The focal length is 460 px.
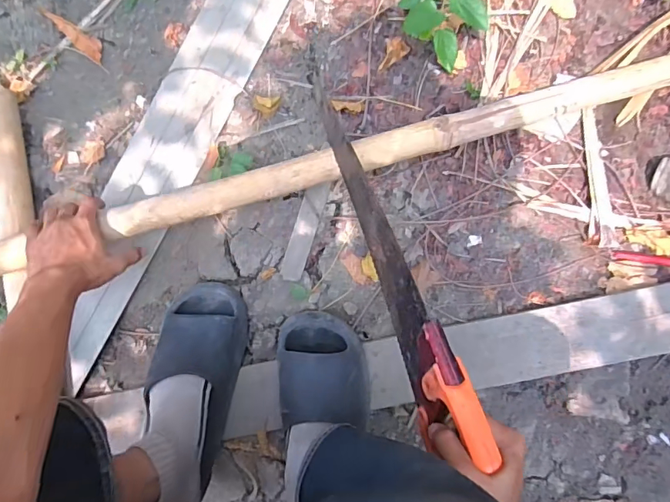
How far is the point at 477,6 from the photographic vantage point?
62.1 centimetres

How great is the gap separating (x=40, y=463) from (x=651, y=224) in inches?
30.40

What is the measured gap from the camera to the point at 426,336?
46.4cm

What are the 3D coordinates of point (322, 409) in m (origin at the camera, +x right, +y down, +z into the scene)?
(-0.016, 0.205, 0.599)

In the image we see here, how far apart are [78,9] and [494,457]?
81.6 cm

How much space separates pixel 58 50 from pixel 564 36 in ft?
2.525

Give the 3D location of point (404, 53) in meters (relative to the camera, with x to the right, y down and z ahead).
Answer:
(0.106, -0.300, 0.704)

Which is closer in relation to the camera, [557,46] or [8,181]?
[8,181]

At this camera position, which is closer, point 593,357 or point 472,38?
point 593,357

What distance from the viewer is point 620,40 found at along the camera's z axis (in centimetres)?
70.3

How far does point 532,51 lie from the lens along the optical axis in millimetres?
707

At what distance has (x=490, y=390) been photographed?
0.671 meters

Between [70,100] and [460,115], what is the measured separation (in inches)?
22.94

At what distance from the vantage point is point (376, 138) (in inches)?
24.68

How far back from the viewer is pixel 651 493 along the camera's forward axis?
2.103 ft

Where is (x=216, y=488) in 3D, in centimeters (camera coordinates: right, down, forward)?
(-17.4, 34.7, 67.7)

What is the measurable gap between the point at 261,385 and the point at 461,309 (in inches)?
12.32

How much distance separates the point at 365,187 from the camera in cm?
55.0

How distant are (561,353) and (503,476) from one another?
0.309 meters

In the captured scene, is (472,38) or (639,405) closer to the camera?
(639,405)

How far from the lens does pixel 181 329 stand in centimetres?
63.6
